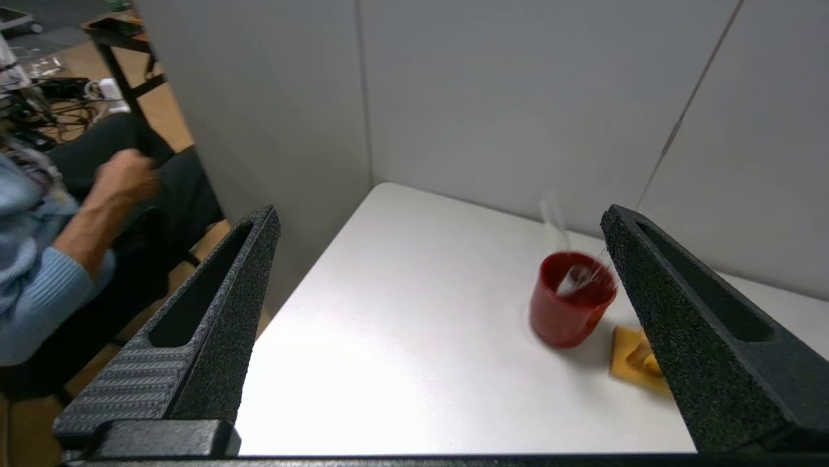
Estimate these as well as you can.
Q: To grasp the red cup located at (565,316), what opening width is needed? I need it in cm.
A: 7.4 centimeters.
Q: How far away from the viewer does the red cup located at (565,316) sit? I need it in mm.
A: 442 millimeters.
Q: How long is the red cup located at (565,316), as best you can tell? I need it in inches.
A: 4.4 inches.
